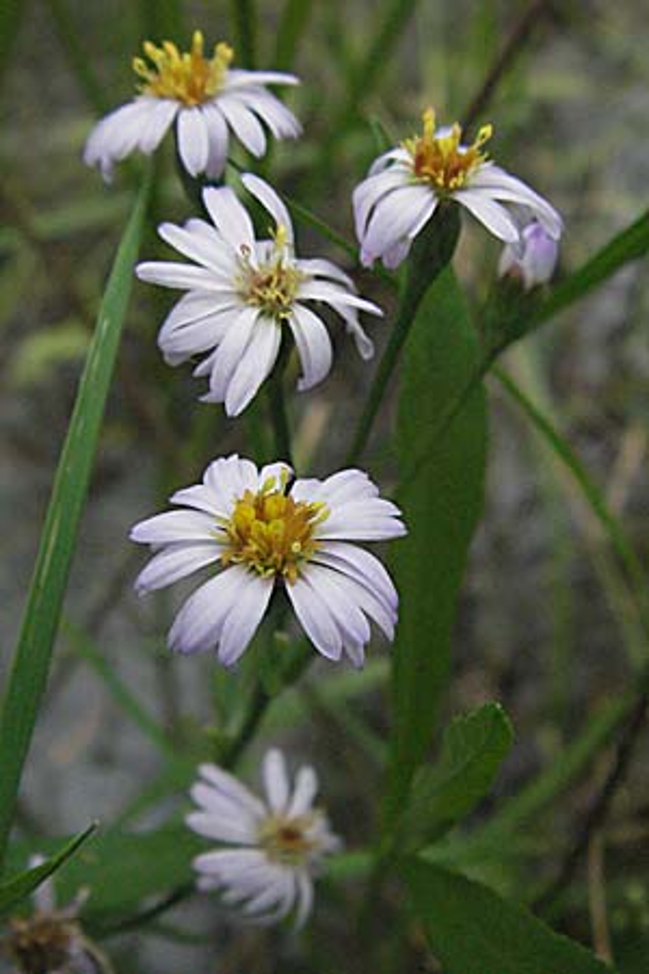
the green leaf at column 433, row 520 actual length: 62 mm
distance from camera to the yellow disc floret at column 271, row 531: 181 mm
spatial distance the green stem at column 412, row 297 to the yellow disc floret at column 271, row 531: 35 mm
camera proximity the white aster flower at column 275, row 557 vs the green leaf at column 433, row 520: The white aster flower
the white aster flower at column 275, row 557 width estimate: 23 mm
